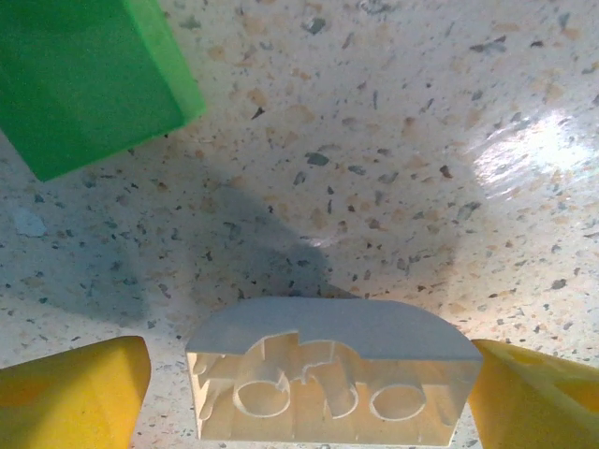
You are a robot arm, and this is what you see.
The green brick located at (x=84, y=75) — how much sideways and how much up or down to line up (mm)? A rough figure will do. Answer in JSON. Use signs: + is right and down.
Answer: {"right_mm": -37, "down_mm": -68}
Quick one: lateral offset from the jaws to the cream brick located at (x=328, y=374) (mm)? A rough figure will do. Answer in JSON. Use signs: + is right.
Answer: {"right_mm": 6}
How far does the camera sit from the cream brick located at (x=328, y=374) (mm)? A rough figure will do. Answer in JSON.
Answer: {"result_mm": 86}
